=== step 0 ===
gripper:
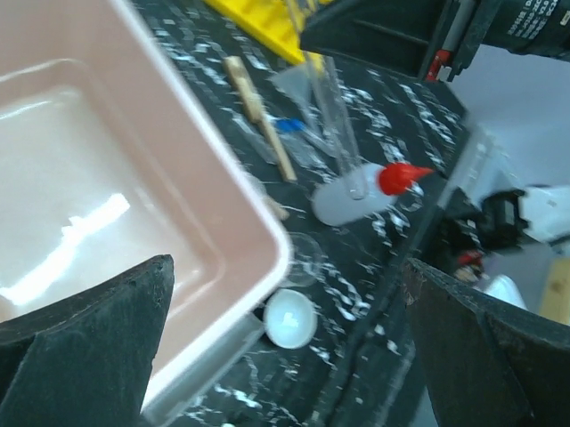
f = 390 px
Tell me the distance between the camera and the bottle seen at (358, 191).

roughly 442 mm

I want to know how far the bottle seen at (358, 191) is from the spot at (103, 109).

roughly 290 mm

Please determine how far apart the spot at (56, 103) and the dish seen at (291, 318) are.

roughly 337 mm

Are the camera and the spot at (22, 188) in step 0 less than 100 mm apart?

no

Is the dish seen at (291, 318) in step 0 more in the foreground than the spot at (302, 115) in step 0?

yes

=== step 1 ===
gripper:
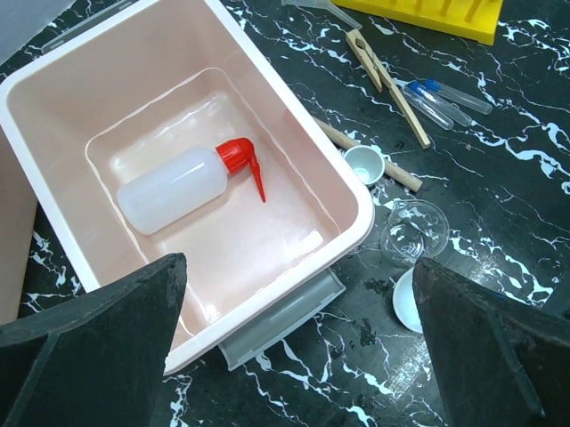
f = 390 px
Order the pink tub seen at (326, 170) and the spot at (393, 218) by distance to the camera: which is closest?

the pink tub seen at (326, 170)

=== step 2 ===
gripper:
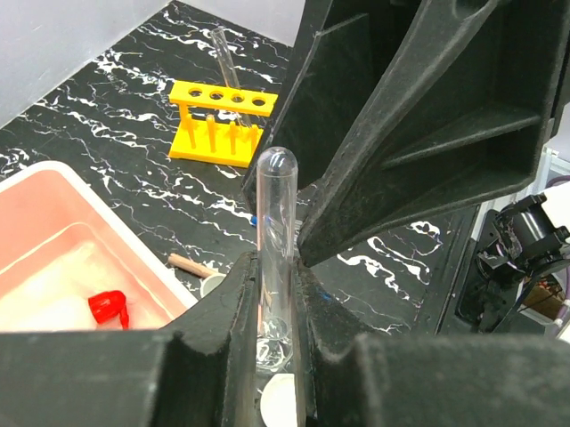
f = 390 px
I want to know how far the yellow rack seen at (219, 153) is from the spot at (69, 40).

roughly 346 mm

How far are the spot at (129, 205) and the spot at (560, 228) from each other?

roughly 550 mm

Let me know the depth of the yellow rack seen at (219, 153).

roughly 613 mm

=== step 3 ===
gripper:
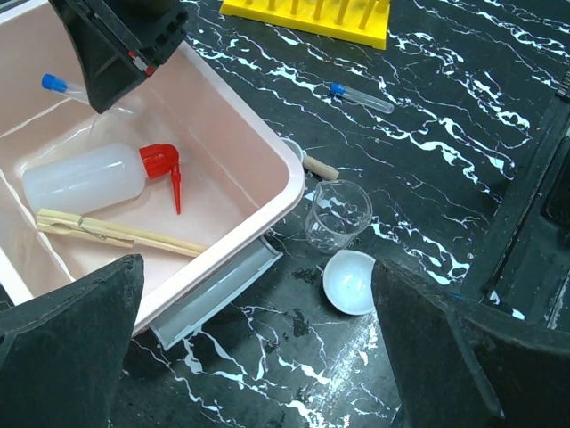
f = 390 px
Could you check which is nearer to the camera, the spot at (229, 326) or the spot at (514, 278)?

the spot at (229, 326)

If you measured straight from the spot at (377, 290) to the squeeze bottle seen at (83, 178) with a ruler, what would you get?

roughly 326 mm

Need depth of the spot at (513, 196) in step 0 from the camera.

roughly 533 mm

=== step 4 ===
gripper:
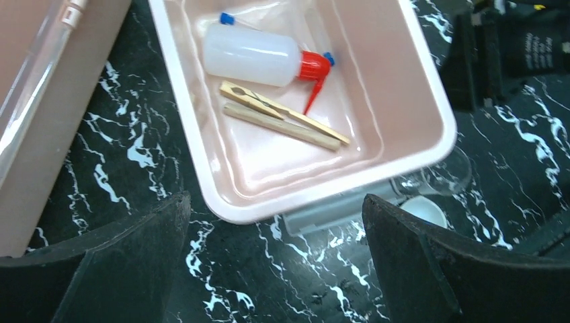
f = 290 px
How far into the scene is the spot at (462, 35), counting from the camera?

roughly 267 mm

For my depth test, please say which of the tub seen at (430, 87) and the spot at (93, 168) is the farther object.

the spot at (93, 168)

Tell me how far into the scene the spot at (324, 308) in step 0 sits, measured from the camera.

roughly 495 mm

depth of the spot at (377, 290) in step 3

roughly 144 mm

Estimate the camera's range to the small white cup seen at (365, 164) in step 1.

roughly 412 mm

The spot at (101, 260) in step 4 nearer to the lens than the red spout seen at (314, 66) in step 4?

yes

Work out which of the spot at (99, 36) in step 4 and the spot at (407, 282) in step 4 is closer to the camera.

the spot at (407, 282) in step 4

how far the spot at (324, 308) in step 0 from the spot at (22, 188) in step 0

roughly 355 mm

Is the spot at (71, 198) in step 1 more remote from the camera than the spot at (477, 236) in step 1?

no

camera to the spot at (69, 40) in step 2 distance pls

roughly 663 mm

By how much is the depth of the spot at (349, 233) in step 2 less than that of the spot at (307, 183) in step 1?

283 mm

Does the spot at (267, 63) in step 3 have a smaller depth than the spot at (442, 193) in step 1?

no

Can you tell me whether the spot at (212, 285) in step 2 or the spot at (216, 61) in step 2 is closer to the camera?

the spot at (212, 285) in step 2

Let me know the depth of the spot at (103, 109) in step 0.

roughly 405 mm

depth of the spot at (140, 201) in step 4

roughly 353 mm

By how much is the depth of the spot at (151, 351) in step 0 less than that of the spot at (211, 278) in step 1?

294 mm

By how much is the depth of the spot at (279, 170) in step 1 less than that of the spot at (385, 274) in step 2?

104 mm

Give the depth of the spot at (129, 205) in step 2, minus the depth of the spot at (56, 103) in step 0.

177 mm

